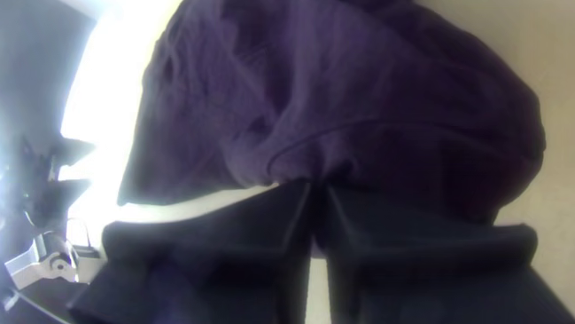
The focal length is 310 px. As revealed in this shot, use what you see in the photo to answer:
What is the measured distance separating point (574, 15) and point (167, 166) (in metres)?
0.472

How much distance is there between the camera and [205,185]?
320mm

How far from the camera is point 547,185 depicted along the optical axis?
0.165 m

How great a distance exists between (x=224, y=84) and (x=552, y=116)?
314 mm

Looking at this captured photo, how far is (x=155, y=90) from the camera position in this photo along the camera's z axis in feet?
1.360

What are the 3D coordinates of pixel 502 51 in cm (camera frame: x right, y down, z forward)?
(17.8, -8.5, 19.4)

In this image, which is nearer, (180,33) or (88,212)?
(180,33)

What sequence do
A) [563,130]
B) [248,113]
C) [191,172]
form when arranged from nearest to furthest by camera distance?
[563,130], [248,113], [191,172]

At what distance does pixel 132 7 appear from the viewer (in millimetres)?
685

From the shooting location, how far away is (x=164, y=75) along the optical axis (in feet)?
1.322

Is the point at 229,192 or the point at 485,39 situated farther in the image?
the point at 229,192

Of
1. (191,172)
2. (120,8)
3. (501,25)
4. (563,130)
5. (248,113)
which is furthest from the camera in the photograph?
(120,8)

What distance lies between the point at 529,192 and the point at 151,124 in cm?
44.6

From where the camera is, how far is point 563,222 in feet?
0.502

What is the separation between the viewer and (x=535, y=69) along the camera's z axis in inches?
6.93

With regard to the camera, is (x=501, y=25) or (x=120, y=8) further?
(x=120, y=8)

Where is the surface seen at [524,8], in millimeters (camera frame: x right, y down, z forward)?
(209, -126, 181)

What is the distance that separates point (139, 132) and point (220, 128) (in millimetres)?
190

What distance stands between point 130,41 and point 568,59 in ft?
2.592

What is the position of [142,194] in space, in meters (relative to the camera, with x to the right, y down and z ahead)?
(-0.206, 0.054, 0.398)

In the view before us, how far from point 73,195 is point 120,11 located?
26.09 inches

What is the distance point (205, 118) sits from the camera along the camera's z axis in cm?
33.2

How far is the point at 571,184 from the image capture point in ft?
0.502
